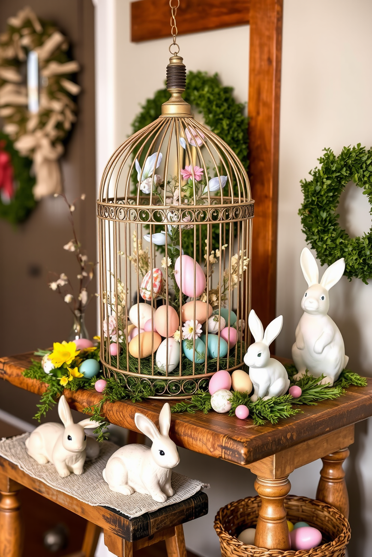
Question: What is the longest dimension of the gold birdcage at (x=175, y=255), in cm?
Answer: 52.4cm.

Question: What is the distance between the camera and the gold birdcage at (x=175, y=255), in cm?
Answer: 139.1cm.

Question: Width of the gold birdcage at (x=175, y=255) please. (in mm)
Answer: 228mm.

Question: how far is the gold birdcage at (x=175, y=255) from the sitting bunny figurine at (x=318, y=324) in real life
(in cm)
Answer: 24.4cm.

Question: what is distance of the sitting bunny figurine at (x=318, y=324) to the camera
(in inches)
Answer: 54.4in.

